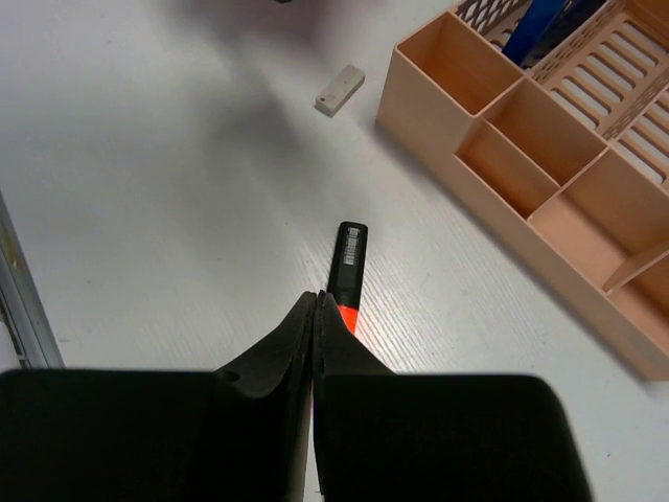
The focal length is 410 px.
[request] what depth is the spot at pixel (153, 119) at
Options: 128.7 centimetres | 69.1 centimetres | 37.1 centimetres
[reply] 37.1 centimetres
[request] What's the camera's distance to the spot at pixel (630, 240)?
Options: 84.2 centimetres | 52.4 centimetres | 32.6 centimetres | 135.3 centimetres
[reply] 32.6 centimetres
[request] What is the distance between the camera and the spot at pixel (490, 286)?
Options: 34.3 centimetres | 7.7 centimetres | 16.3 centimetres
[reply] 34.3 centimetres
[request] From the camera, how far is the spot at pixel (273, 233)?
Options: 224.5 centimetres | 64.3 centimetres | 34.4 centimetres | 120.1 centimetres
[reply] 34.4 centimetres
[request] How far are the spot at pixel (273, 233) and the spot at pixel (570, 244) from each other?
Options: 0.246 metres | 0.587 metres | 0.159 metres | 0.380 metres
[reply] 0.246 metres
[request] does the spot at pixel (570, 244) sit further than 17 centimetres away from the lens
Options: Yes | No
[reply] Yes
